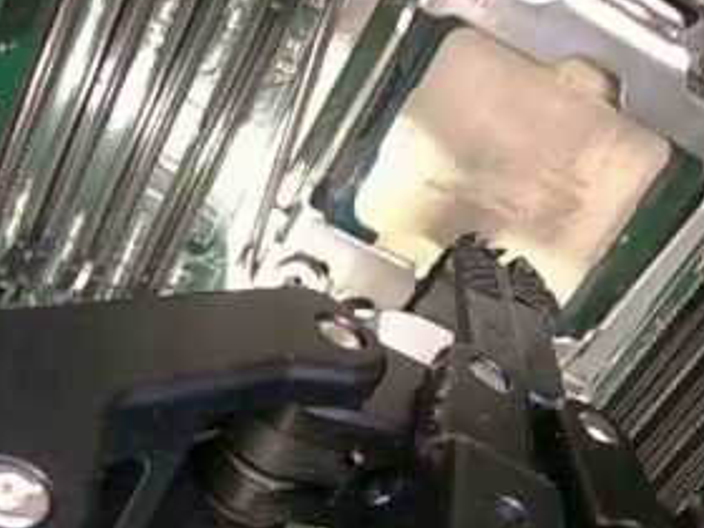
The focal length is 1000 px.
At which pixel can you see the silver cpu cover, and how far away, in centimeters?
(612, 11), 15.7 centimeters

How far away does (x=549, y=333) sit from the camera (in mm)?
150

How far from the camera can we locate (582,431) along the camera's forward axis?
12.3 centimetres

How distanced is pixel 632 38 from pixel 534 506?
9.2cm

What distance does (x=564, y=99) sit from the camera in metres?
0.16

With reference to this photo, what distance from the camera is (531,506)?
0.302 ft

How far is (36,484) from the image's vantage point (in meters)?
0.07

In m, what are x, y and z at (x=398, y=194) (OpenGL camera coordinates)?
(0.008, 0.011, -0.171)

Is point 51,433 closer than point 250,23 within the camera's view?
Yes

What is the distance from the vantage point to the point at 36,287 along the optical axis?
7.10 inches

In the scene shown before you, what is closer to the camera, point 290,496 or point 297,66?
point 290,496

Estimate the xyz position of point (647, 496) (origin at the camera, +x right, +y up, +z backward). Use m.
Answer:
(0.034, -0.027, -0.112)

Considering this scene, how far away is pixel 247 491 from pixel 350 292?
7.8 cm

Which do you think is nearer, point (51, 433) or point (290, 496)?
point (51, 433)

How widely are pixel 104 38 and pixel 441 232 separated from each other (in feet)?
0.21

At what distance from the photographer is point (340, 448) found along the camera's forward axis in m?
0.11

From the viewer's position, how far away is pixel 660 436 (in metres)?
0.20
